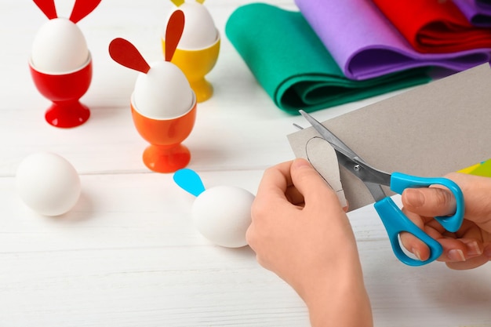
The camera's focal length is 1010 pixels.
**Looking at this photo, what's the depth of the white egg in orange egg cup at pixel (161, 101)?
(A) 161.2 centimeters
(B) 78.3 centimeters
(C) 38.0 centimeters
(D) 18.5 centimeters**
B

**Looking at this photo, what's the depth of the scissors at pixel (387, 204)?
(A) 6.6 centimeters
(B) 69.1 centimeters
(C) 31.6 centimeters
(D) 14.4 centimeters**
B

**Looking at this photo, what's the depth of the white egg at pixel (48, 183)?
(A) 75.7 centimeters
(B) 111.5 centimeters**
A

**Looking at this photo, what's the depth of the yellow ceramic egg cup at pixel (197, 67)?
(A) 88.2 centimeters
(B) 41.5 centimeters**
A

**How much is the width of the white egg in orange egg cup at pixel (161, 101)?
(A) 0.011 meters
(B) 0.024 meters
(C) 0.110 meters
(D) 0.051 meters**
D

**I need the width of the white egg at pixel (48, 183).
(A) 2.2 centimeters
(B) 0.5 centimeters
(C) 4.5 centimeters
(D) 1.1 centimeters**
C

